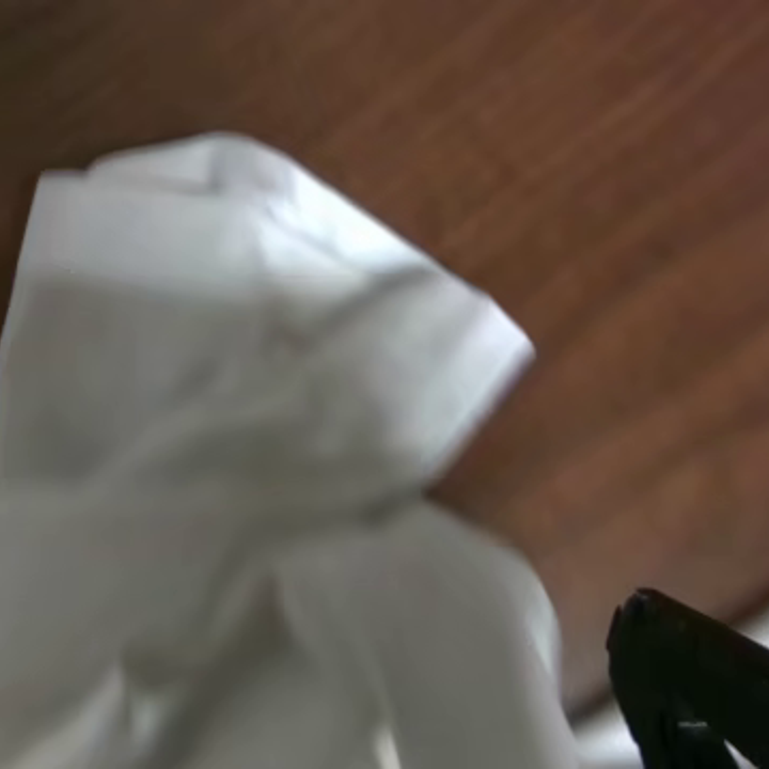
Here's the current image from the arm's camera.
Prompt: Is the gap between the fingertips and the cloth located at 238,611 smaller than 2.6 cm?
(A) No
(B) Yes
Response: A

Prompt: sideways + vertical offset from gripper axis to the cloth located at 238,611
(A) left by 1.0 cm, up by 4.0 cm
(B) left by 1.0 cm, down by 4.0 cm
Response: B

